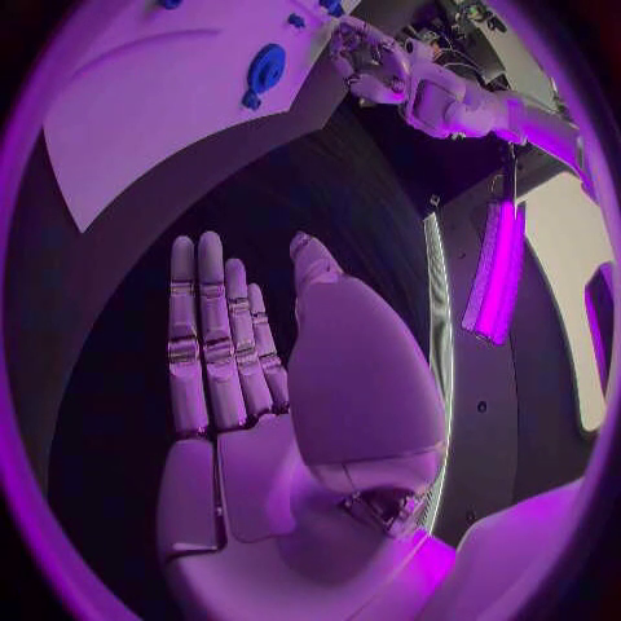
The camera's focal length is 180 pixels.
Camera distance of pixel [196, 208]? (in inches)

10.1 inches

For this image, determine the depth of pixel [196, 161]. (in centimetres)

17.9 centimetres

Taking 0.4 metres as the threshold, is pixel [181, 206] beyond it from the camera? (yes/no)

no

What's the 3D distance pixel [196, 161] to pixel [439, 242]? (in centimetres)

292.2 centimetres

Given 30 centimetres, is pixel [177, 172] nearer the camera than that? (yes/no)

yes

